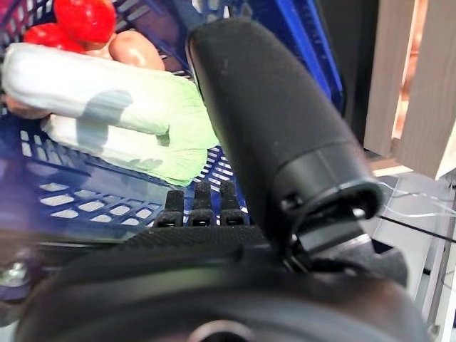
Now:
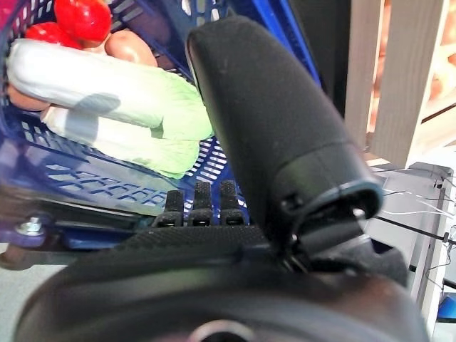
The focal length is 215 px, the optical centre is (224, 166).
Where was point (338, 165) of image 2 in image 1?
on the gripper
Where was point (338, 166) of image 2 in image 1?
on the gripper
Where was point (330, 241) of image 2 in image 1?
on the gripper
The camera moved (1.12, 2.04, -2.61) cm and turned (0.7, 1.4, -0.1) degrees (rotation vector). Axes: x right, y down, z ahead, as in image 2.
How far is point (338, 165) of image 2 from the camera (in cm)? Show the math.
Same point in image 1: it moves with the camera, so can't triangulate
Estimated depth ~ 5.6 cm
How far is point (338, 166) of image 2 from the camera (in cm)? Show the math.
Same point in image 1: it moves with the camera, so can't triangulate
Estimated depth ~ 5.5 cm
